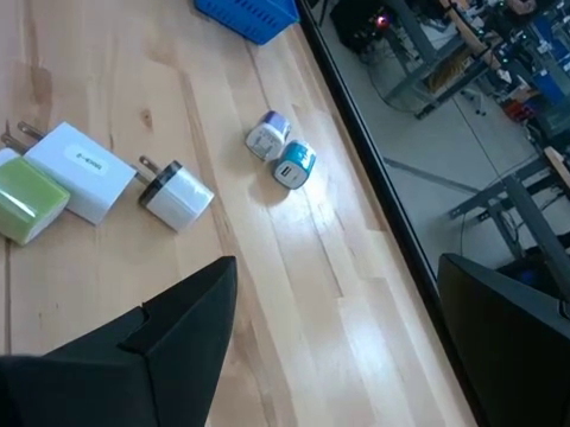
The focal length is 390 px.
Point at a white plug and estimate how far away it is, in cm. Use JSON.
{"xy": [177, 197], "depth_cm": 23.4}
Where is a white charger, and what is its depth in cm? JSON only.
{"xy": [88, 170], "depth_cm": 20.8}
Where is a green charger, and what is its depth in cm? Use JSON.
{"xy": [6, 193], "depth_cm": 17.0}
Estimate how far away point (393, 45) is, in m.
3.56
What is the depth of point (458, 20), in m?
3.14
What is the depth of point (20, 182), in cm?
17.5
